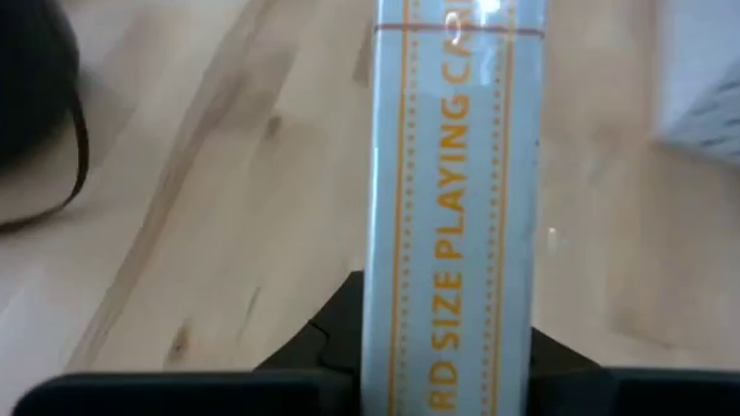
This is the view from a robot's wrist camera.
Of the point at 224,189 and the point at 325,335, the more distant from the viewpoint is the point at 224,189.
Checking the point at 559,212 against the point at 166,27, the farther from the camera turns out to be the point at 166,27.
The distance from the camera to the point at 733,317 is 22.0 centimetres.
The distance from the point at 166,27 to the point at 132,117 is 8.9 centimetres.
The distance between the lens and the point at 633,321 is 21.5 centimetres.
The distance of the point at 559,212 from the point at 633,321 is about 7.1 centimetres.
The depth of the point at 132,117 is 26.1 centimetres.
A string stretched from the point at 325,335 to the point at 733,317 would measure 25.9 centimetres.
